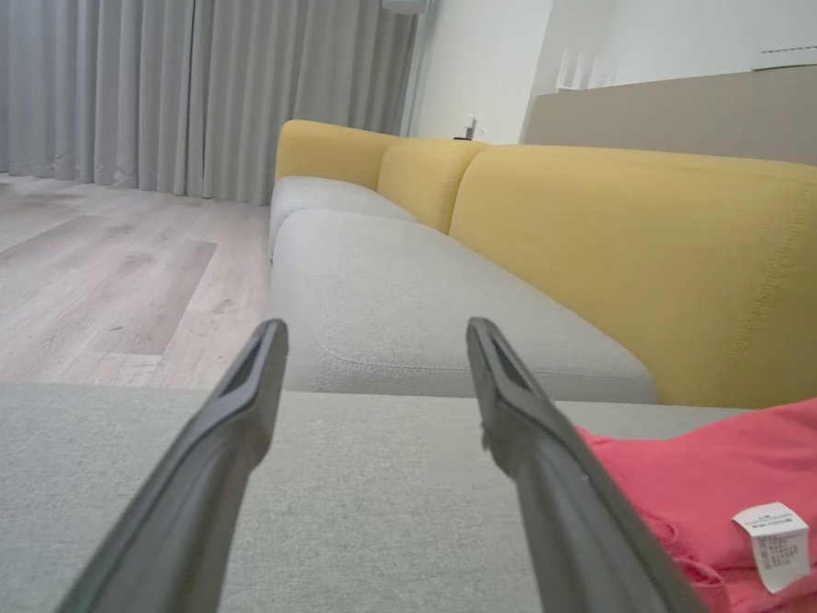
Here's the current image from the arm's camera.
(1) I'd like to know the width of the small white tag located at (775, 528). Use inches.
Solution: 1.1
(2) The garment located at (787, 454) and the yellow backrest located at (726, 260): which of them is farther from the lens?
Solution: yellow backrest
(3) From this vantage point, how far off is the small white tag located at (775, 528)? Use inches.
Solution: 8.1
